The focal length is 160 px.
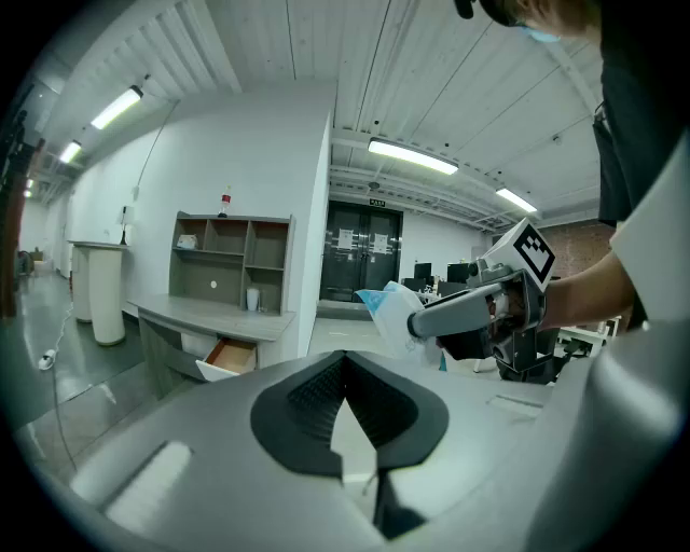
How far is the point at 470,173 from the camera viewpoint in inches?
83.39

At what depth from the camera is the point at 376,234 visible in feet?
13.091

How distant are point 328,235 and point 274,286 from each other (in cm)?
301.7

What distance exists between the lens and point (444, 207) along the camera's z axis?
367.0 cm

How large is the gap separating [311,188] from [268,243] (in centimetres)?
48.0

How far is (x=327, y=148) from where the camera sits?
1.485m

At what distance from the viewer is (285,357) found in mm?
1024

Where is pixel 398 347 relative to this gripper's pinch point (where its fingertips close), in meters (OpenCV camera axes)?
(0.048, 0.026, 0.049)

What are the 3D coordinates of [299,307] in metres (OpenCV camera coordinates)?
(-0.308, 0.235, 1.055)

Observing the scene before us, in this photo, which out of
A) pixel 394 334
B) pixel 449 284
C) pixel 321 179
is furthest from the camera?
pixel 449 284

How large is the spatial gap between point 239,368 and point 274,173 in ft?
3.997

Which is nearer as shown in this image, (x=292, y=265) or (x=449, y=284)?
(x=292, y=265)

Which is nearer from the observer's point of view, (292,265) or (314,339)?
(292,265)

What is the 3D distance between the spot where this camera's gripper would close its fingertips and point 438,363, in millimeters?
136

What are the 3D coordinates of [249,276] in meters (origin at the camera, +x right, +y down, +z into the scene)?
(-0.617, 0.025, 0.966)

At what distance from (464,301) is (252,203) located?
1.260 meters

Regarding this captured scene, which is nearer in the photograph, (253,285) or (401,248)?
(253,285)

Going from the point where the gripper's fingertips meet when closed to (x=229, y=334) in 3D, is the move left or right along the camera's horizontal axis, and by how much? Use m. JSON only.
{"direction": "left", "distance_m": 0.496}

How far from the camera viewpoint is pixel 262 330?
67.2cm

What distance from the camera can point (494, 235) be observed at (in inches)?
163.54

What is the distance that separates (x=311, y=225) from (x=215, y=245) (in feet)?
2.335

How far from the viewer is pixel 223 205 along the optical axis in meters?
0.897

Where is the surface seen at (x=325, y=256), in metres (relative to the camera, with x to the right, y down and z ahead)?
(-0.483, -0.402, 3.876)

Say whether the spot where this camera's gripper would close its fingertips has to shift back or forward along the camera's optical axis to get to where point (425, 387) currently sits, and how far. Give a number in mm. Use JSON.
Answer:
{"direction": "back", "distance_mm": 54}

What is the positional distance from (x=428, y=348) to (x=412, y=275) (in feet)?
13.601

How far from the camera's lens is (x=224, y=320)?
26.95 inches

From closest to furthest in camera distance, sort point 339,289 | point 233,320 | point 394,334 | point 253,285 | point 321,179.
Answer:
point 394,334 < point 233,320 < point 253,285 < point 321,179 < point 339,289
